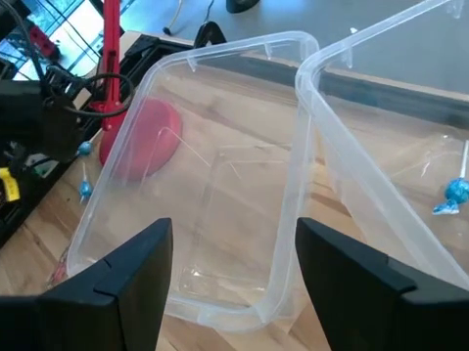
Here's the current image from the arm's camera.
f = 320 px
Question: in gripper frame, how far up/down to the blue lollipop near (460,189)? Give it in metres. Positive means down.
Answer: 0.058

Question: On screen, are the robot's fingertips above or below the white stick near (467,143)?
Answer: Below

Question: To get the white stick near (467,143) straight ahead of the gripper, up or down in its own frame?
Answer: down

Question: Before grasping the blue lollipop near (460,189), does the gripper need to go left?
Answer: No

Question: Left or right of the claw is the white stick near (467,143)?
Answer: right

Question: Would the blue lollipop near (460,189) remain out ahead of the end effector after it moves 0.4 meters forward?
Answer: No

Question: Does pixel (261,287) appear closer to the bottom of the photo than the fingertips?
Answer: Yes

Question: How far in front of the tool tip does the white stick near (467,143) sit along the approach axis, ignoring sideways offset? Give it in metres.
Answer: 0.215

